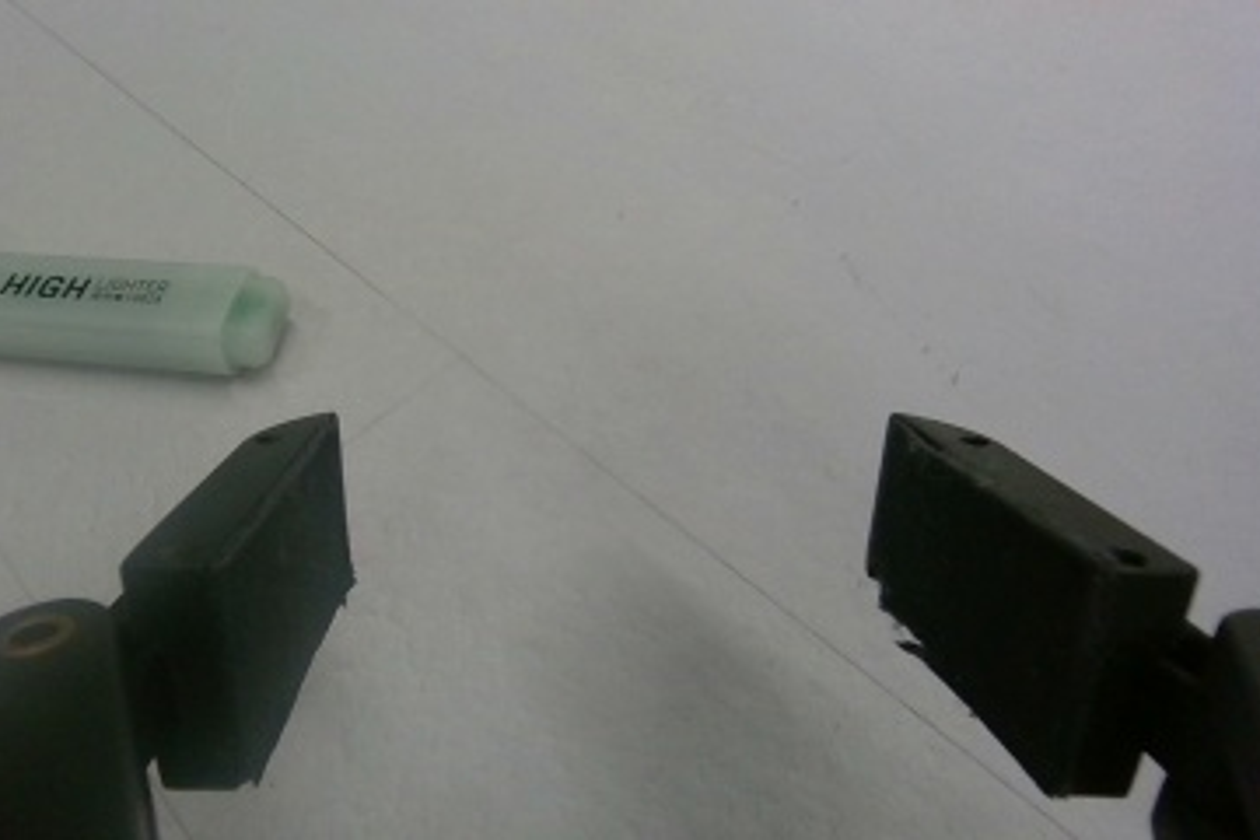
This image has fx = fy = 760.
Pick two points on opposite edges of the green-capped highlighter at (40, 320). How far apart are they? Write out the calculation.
Real size: about 2.3 cm
Edge pixels: (38, 357), (46, 255)
Apparent size = sqrt((46 - 38)^2 + (357 - 255)^2) = 102 px
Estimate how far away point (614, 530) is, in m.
0.144
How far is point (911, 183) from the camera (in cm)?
20.6
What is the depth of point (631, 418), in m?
0.159
